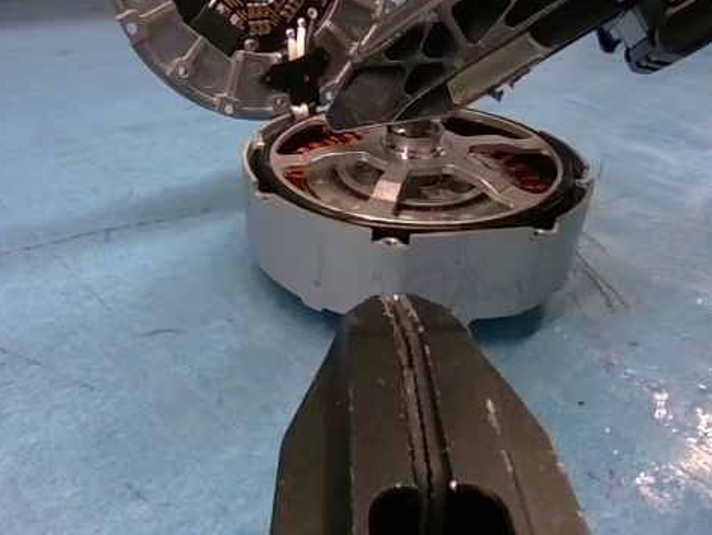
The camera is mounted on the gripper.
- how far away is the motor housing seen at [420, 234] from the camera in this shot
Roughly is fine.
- approx. 137 millimeters
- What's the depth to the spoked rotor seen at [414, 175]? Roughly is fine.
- approx. 165 millimeters
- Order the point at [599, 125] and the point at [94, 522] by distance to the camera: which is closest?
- the point at [94, 522]
